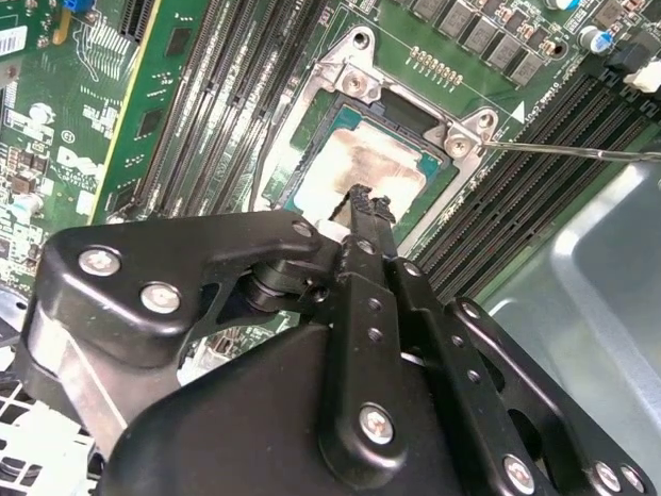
I'd like to know the distance between point (495, 396) and the pale square chip near (356, 162).
A. 10.4 cm
B. 5.5 cm
A
Tell which is farther away: the pale square chip near (356, 162) or point (468, 47).
A. the pale square chip near (356, 162)
B. point (468, 47)
A
Give me the depth of point (358, 60).
A. 30.1 cm
B. 7.1 cm
C. 14.6 cm
D. 3.5 cm
C
